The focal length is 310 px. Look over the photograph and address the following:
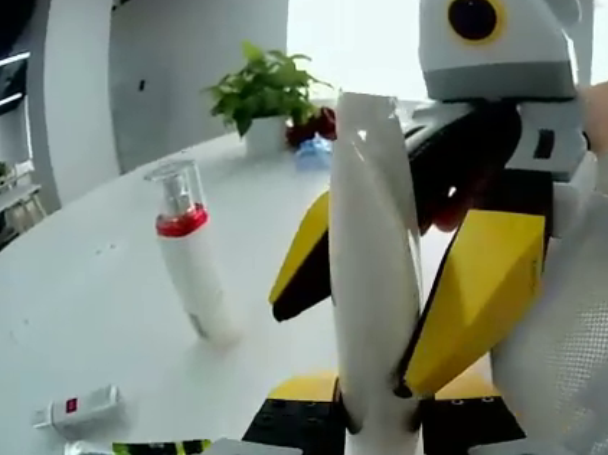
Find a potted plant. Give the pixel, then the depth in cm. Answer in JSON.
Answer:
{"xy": [264, 95], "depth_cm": 81.1}

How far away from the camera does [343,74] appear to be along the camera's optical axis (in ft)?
6.821

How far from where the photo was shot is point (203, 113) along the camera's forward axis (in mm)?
2564

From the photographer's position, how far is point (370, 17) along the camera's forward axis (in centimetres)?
182.4

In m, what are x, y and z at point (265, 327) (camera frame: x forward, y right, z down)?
(0.288, -0.040, 0.097)

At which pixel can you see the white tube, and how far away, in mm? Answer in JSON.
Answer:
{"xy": [372, 304], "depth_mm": 72}

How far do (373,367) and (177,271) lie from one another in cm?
18.7

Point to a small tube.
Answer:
[77,409]

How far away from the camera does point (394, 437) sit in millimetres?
80

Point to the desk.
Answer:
(55,304)

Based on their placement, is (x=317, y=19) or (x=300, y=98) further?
(x=317, y=19)

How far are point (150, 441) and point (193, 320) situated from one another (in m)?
0.115

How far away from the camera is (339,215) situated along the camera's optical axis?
0.236 feet

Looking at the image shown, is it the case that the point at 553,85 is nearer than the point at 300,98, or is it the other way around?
the point at 553,85

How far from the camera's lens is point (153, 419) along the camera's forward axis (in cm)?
19.4

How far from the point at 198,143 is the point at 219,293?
277.4cm

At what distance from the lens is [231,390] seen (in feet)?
0.728

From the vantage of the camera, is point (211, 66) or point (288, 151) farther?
point (211, 66)

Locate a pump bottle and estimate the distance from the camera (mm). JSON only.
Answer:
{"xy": [189, 254], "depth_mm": 220}

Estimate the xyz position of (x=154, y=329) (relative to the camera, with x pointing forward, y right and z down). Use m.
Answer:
(0.295, -0.170, 0.106)

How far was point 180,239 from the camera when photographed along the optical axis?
0.703ft

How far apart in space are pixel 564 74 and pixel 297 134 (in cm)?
95.7
